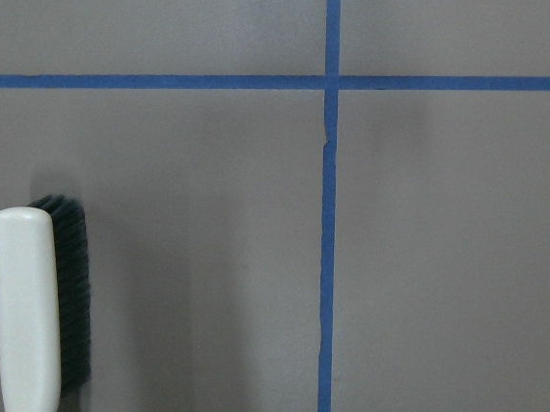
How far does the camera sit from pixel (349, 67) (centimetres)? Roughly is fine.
About 33 cm.
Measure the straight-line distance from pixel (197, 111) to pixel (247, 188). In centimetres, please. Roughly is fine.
About 7 cm.
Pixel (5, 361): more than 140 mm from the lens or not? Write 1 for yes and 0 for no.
1
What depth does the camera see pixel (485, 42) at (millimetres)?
About 321 mm.
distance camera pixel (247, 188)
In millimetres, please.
About 337 mm.
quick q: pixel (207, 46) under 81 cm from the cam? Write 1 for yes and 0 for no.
1
